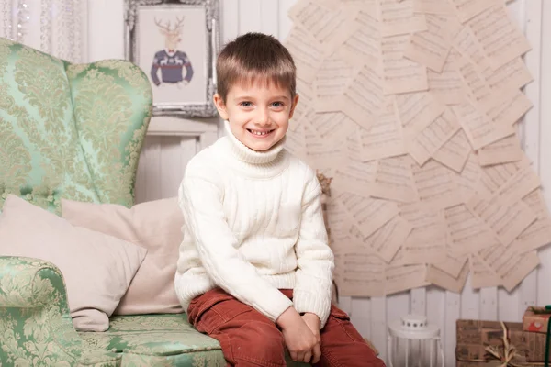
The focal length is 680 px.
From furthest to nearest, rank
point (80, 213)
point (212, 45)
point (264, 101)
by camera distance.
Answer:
point (212, 45), point (80, 213), point (264, 101)

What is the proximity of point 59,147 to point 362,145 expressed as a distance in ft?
3.75

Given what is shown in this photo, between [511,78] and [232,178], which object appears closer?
[232,178]

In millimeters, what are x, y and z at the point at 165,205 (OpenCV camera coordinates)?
(-330, 65, 2053)

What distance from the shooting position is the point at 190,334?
1559 mm

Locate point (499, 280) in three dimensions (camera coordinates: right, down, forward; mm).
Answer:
(887, 384, 2709)

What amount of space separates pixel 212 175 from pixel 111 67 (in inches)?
30.0

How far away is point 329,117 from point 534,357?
3.70 feet

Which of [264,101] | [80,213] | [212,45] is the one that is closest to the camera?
[264,101]

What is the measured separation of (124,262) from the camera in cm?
186

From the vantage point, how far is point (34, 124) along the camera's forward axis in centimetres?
207

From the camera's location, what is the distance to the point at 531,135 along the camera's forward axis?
105 inches

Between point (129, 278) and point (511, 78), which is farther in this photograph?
point (511, 78)

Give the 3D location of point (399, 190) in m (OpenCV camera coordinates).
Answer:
(0.48, 0.03, 2.67)

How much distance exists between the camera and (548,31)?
8.63 feet

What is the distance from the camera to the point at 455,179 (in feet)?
8.80

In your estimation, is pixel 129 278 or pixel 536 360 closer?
pixel 129 278

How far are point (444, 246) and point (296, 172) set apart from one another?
44.5 inches

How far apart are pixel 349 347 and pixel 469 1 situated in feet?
5.28

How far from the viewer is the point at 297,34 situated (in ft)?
8.63

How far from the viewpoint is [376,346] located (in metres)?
2.75

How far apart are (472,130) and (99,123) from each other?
1.42 m

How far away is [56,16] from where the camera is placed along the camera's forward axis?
8.21 ft
